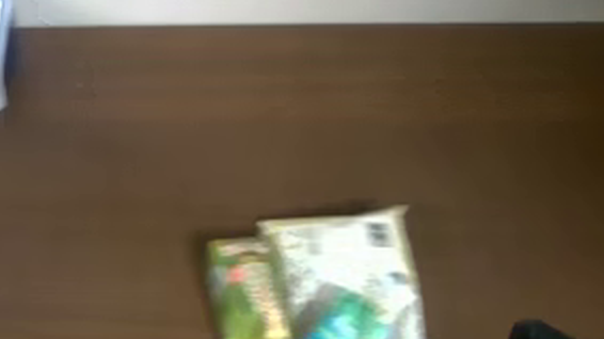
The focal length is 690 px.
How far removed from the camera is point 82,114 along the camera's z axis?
0.753m

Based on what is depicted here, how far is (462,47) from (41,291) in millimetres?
564

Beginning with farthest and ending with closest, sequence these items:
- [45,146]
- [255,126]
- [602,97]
[602,97] > [255,126] > [45,146]

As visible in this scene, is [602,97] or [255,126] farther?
[602,97]

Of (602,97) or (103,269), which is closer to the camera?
(103,269)

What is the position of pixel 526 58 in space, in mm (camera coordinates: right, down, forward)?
(259, -134, 878)

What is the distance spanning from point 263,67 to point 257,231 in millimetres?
220

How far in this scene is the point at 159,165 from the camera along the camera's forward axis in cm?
72.8

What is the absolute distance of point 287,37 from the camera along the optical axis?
85.6 centimetres

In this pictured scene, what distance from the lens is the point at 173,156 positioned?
0.738 metres

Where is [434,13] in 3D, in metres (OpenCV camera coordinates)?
(0.158, -0.192, 0.883)

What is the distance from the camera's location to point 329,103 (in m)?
0.804

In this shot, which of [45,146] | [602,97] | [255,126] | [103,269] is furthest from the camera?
[602,97]

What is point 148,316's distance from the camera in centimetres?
63.5

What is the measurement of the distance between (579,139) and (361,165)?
240 millimetres

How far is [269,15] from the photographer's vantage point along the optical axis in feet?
2.811

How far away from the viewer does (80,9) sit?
812 mm

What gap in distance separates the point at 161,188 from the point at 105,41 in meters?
0.226

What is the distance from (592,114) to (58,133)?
0.592 meters

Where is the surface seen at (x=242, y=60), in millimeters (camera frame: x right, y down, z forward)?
(-72, -130, 825)

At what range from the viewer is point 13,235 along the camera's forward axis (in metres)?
0.660

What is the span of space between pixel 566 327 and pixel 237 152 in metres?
0.342
